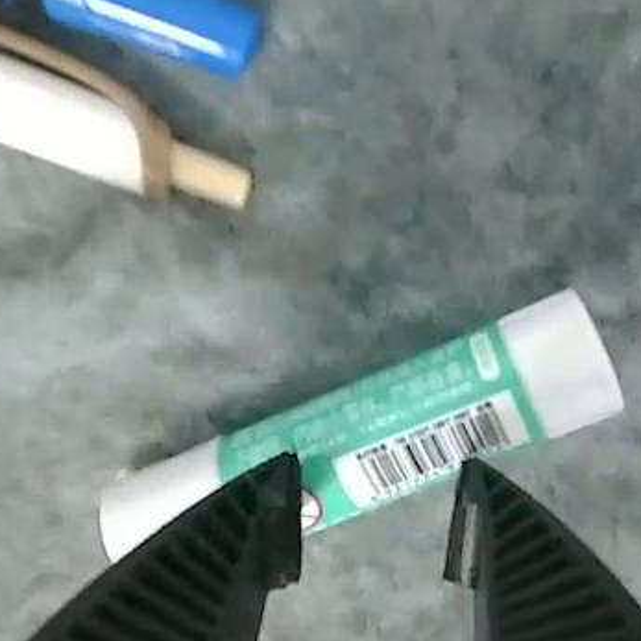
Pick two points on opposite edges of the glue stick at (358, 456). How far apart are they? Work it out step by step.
Physical span ≈ 1.8 cm
Edges: (332, 393), (379, 505)
Span in pixels = √((379 − 332)² + (505 − 393)²) = 121 px
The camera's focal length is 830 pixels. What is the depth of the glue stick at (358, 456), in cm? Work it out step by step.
Distance from the camera = focal length × physical span ÷ span in pixels = 830 × 1.8 ÷ 121 = 12.3 cm
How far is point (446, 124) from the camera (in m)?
0.117
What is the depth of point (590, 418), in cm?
11.9
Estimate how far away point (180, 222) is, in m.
0.123
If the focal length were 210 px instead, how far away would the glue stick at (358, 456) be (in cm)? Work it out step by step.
Distance from the camera = focal length × physical span ÷ span in pixels = 210 × 1.8 ÷ 121 = 3.1 cm
